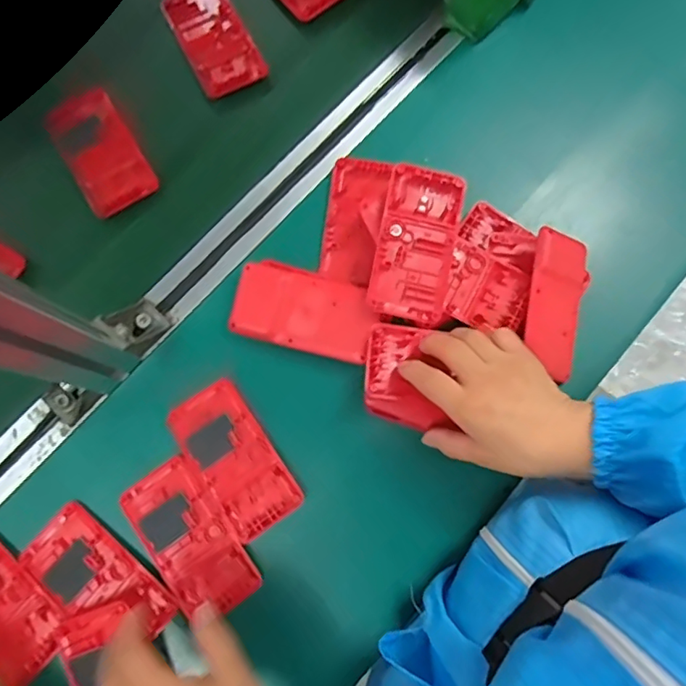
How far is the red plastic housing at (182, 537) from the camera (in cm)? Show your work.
Edge pixels: (148, 474), (231, 610)
True size: about 12.3 cm
Size in the image = sqrt((231 - 148)^2 + (610 - 474)^2) = 159 px
Focal length: about 530 px
Distance from the camera = focal length * true size / size in the image = 530 * 12.3 / 159 = 41.0 cm
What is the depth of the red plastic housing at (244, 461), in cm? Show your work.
Edge pixels: (194, 395), (276, 523)
True size: about 12.0 cm
Size in the image = sqrt((276 - 194)^2 + (523 - 395)^2) = 152 px
Distance from the camera = focal length * true size / size in the image = 530 * 12.0 / 152 = 41.8 cm
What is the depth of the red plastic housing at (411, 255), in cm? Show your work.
Edge pixels: (433, 170), (403, 319)
True size: about 12.1 cm
Size in the image = sqrt((433 - 403)^2 + (319 - 170)^2) = 152 px
Distance from the camera = focal length * true size / size in the image = 530 * 12.1 / 152 = 42.2 cm
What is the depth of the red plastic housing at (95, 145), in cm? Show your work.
Edge pixels: (70, 97), (131, 205)
True size: about 11.2 cm
Size in the image = sqrt((131 - 70)^2 + (205 - 97)^2) = 124 px
Distance from the camera = focal length * true size / size in the image = 530 * 11.2 / 124 = 47.9 cm
